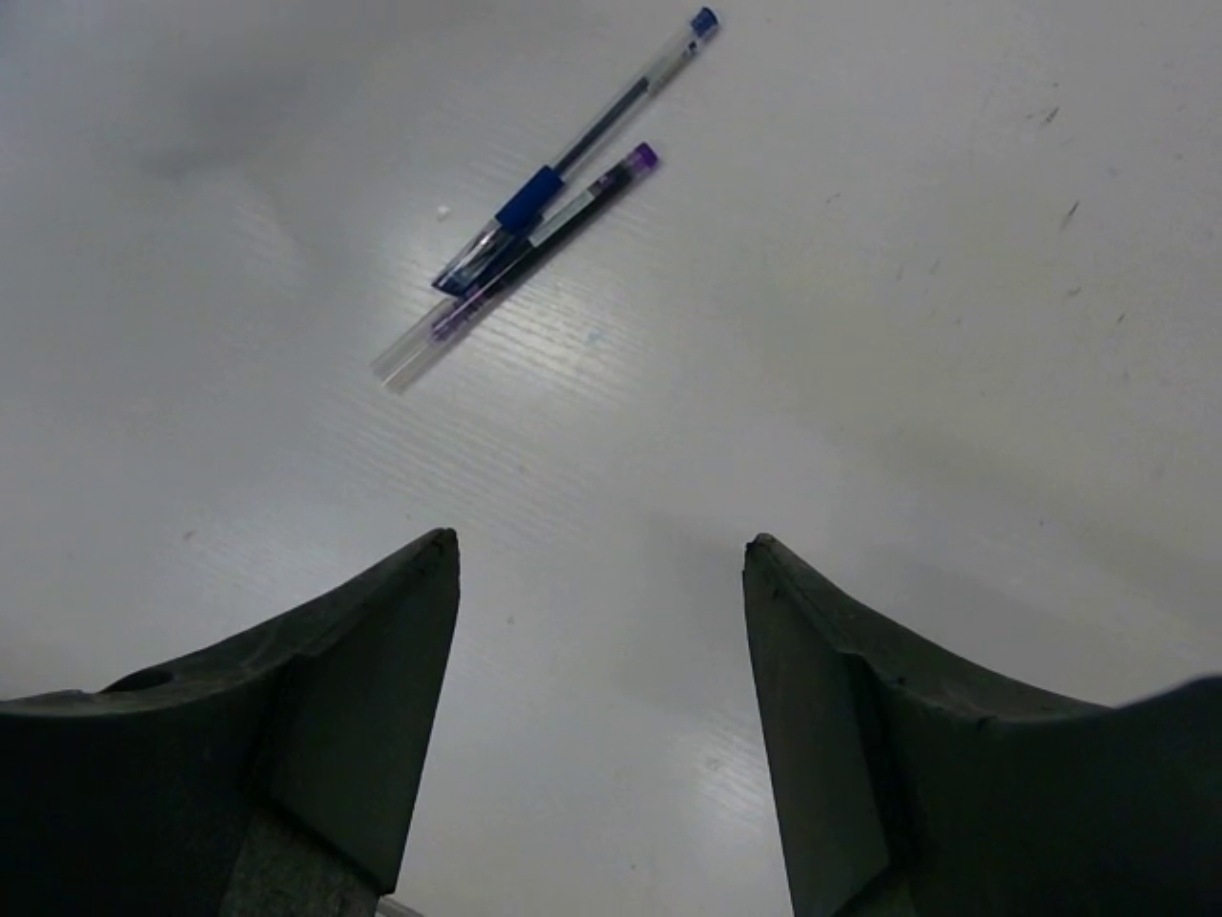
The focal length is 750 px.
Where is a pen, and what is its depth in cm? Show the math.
Pixel: (447, 323)
Edges: (383, 380), (647, 146)
Apparent size = √((647 − 383)² + (380 − 146)²) = 353 px
Actual size ≈ 14.1 cm
Distance from the camera = focal length × actual size ÷ apparent size = 750 × 14.1 ÷ 353 = 30.0 cm
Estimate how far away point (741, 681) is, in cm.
30.0
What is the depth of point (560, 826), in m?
0.31
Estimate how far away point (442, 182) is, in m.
0.30
